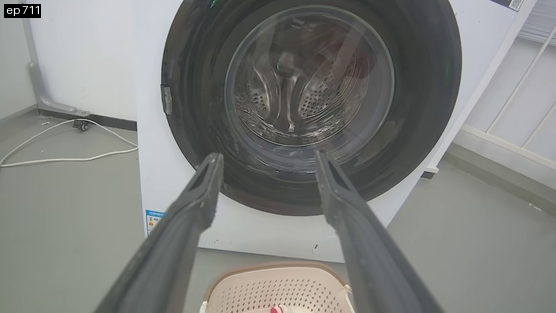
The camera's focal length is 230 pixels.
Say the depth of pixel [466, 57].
389 millimeters.
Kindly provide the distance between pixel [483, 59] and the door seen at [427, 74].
123 millimeters.
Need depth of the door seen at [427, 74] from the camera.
372 millimeters.
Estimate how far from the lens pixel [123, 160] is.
902 millimeters.
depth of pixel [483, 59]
392 millimeters.
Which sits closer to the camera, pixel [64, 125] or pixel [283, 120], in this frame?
Pixel [283, 120].
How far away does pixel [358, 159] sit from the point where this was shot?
479 millimeters.
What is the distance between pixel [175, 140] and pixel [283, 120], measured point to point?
221 millimeters.
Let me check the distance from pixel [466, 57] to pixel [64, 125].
1415 millimeters.
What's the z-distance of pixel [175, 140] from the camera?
452 millimeters.
